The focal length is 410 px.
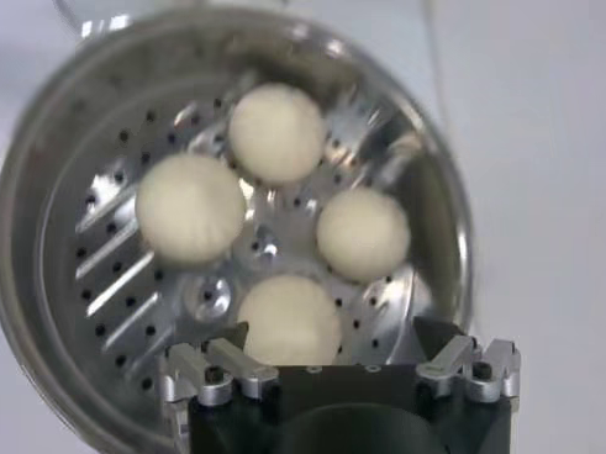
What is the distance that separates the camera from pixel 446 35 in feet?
2.092

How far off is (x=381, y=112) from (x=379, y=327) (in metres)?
0.175

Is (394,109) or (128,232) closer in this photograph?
(128,232)

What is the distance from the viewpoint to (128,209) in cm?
29.1

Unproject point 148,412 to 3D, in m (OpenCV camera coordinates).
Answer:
(-0.099, 0.120, 0.261)

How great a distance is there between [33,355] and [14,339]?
1.2 cm

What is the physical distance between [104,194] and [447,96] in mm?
532

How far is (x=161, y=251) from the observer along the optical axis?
269mm

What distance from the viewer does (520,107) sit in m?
0.517

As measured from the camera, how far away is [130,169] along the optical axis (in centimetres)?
29.8

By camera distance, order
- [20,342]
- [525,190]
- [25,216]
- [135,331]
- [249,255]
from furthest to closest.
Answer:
[525,190]
[249,255]
[135,331]
[25,216]
[20,342]

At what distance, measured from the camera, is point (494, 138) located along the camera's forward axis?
553mm

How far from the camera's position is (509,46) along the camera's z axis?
1.742ft

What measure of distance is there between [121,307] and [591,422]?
47.1 cm

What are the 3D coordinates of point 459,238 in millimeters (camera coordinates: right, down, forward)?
(117, 9, 299)

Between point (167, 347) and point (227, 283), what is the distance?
0.060 meters

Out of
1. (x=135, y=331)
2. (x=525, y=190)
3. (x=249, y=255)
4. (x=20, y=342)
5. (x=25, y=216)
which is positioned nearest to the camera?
(x=20, y=342)

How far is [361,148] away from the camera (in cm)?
34.7

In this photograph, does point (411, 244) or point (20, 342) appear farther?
point (411, 244)

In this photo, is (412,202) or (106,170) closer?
(106,170)

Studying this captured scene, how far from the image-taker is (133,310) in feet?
0.902

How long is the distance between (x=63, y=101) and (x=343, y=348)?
0.835 ft

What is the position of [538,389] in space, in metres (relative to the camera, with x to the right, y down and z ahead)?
(0.278, 0.191, 0.463)
